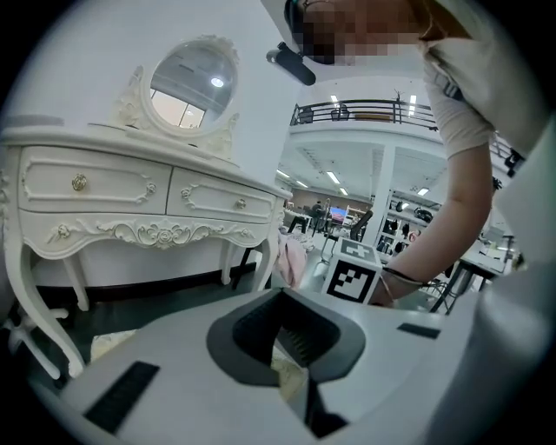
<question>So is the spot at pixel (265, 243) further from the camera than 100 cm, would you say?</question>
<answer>no</answer>
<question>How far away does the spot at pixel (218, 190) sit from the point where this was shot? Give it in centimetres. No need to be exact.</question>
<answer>35 cm</answer>
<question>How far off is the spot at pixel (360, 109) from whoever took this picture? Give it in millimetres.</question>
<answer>2200 mm</answer>
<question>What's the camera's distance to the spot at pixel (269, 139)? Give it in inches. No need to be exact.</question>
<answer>36 in</answer>
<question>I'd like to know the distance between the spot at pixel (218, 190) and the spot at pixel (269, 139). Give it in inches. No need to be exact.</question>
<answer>31 in</answer>
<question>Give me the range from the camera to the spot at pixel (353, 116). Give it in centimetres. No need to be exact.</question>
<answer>231 cm</answer>
